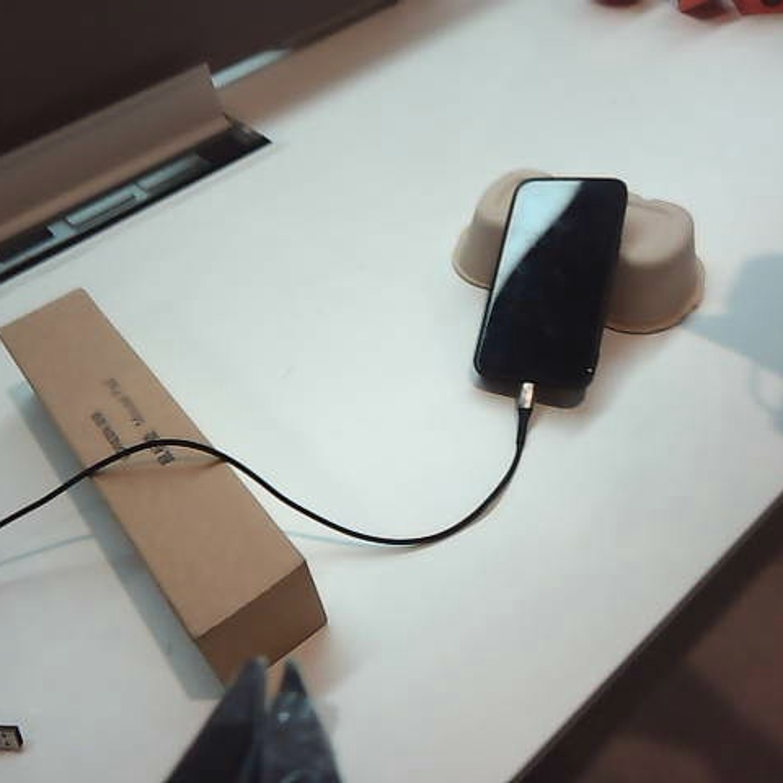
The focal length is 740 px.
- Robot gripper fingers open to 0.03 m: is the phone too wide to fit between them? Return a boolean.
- True
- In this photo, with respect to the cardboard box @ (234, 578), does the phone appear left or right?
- Right
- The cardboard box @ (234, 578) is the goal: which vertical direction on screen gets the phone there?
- Down
